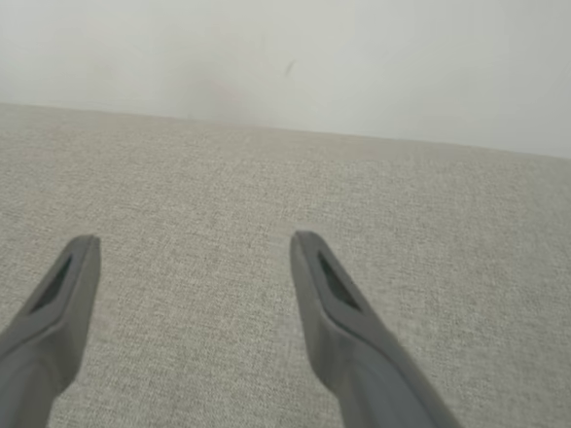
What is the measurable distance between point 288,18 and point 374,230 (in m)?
0.338

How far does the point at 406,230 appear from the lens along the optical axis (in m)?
0.266

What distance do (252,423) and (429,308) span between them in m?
0.094

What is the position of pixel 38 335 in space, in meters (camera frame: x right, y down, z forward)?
(-0.044, 0.021, 0.079)

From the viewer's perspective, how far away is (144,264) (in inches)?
9.13

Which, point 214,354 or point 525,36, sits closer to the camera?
point 214,354

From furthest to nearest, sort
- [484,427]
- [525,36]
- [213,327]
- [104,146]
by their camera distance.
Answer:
[525,36]
[104,146]
[213,327]
[484,427]

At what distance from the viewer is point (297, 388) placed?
180mm

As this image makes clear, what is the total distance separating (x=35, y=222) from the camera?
0.254 metres

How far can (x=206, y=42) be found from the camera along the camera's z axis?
54.6cm

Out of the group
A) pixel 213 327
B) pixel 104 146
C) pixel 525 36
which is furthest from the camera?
pixel 525 36

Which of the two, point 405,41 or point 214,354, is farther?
point 405,41

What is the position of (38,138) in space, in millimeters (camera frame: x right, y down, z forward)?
(-193, -60, 354)

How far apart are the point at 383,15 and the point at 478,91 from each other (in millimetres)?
125

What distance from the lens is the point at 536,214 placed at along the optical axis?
290 millimetres

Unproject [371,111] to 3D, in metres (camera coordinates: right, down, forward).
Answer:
(0.093, -0.114, 0.556)

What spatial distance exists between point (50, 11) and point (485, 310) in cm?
57.8

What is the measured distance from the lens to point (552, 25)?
1.598 ft

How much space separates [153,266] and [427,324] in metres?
0.128

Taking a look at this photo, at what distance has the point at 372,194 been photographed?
299 mm

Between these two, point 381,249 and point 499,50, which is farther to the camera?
point 499,50

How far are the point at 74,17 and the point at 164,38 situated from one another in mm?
118

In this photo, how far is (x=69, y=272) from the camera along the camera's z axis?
0.310ft
